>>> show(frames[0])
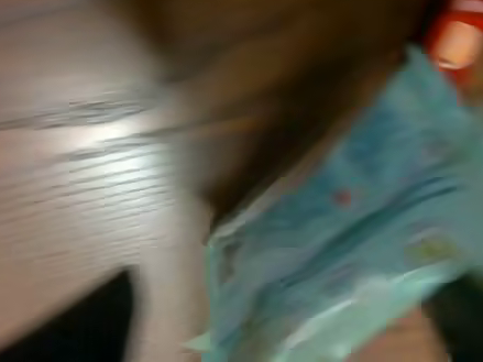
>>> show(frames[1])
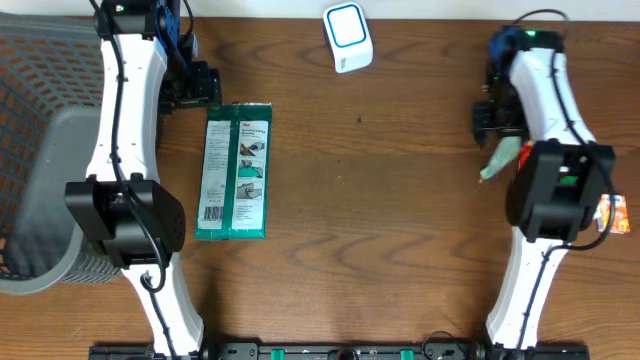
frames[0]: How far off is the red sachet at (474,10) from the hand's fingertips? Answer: 116 millimeters.
